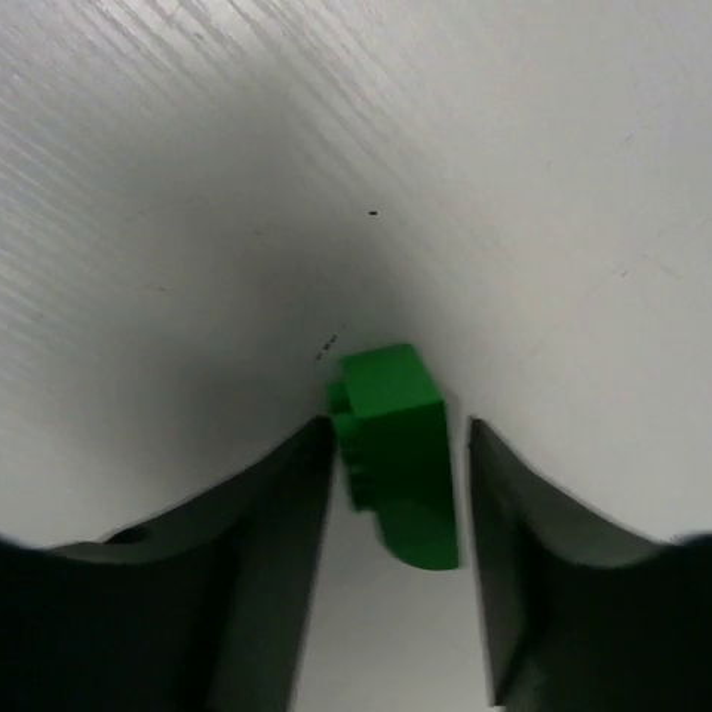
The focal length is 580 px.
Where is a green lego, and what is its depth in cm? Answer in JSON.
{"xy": [387, 407], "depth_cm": 11.9}
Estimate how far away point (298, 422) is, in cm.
14.9
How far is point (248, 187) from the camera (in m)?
0.12
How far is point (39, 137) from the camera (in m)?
0.11
